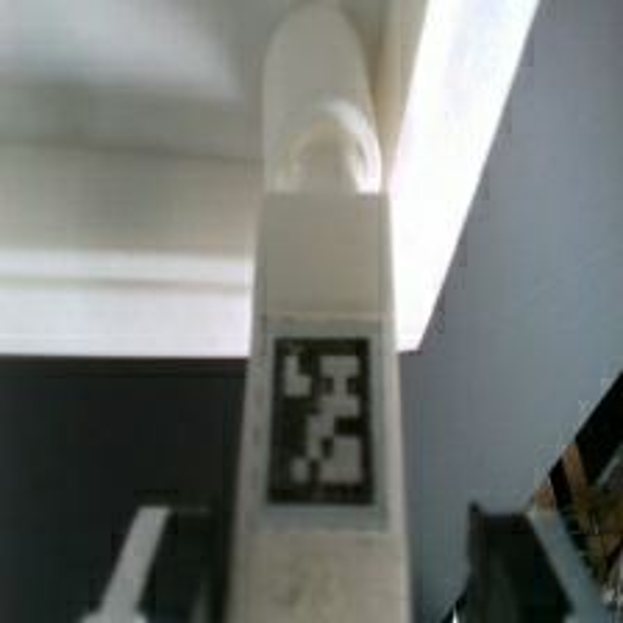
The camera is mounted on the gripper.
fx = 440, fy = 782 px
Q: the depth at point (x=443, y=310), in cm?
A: The depth is 20.6 cm.
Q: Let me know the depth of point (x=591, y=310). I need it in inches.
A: Estimated at 8.6 in.
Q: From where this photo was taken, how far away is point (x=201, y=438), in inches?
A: About 9.5 in.
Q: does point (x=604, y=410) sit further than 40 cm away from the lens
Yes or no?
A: yes
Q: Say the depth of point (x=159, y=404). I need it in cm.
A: Close to 22.2 cm.
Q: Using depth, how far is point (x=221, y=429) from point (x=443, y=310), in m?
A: Roughly 0.121 m in a straight line.
